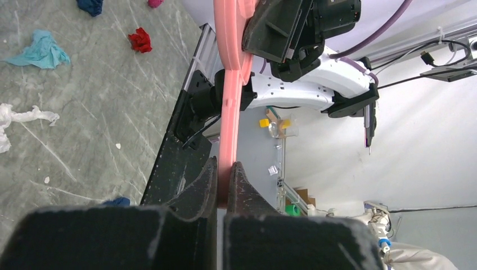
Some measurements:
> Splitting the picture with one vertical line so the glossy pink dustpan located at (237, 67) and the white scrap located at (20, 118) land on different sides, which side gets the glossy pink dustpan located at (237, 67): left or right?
right
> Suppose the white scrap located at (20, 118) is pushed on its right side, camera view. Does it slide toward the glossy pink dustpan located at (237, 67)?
no
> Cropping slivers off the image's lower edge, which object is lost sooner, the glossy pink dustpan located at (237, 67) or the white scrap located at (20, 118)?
the white scrap
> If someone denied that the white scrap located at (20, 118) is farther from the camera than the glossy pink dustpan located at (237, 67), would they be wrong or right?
wrong
